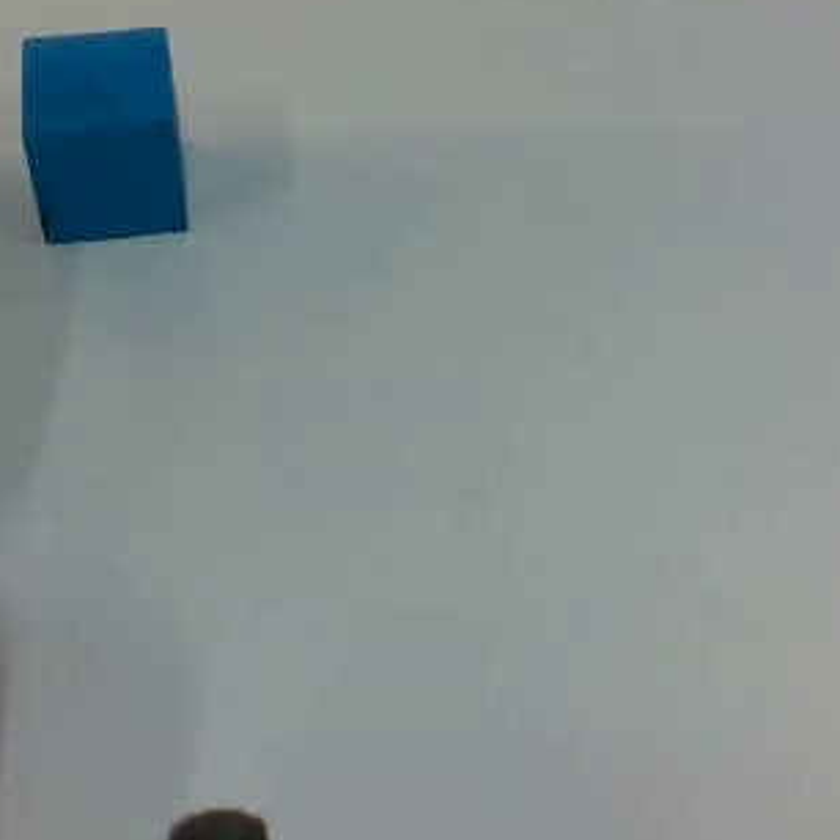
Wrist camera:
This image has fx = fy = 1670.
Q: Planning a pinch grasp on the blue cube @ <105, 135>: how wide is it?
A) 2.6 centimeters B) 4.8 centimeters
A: B) 4.8 centimeters
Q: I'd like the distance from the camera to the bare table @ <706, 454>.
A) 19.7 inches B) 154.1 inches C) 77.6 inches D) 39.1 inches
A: A) 19.7 inches
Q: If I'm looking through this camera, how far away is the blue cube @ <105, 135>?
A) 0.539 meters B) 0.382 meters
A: A) 0.539 meters
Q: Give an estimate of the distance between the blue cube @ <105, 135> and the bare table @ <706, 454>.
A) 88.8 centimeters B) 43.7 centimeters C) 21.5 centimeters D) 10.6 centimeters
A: C) 21.5 centimeters
